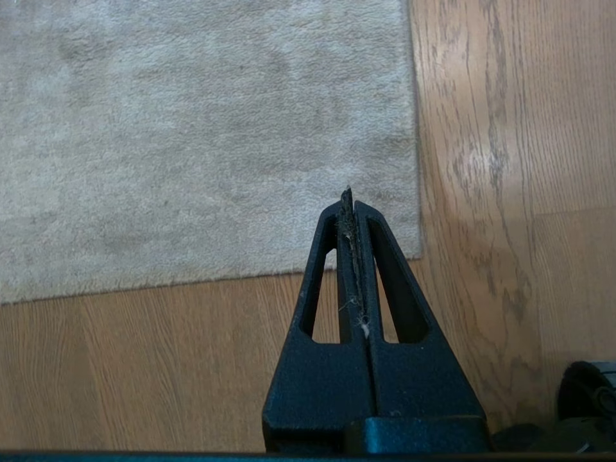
How far from the camera would you say point (226, 402) is (inches)?
Answer: Around 23.3 inches
Estimate the distance from the camera to point (136, 418). [inches]
Answer: Around 24.0 inches
How far is point (63, 167) from where the picture was taken (inches)?
Answer: Around 22.3 inches
How far does the camera sit from point (487, 390) (inches)?
Answer: Around 22.5 inches
At what distance from the camera does point (436, 194) appear (inches)?
Answer: Around 21.8 inches
Can you tell how far point (132, 274) is from the camera (inches)?
Answer: Around 22.7 inches
Give the depth of point (113, 241) relative to the camera. [inches]
Answer: Around 22.6 inches
